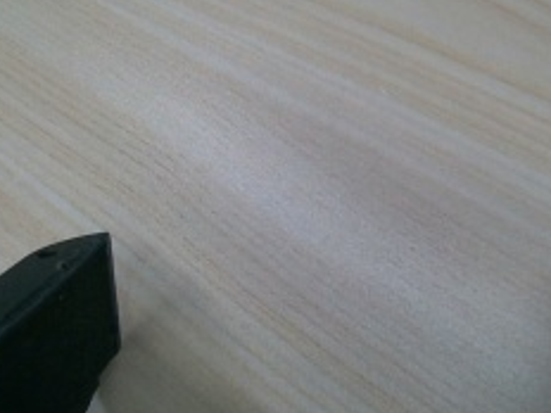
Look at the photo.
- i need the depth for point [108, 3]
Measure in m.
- 0.144m
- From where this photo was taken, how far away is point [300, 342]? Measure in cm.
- 9.8cm
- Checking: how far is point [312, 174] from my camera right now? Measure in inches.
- 4.5in
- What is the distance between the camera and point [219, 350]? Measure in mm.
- 99mm
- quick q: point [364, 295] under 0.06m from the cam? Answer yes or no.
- No
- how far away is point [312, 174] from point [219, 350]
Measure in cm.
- 4.2cm
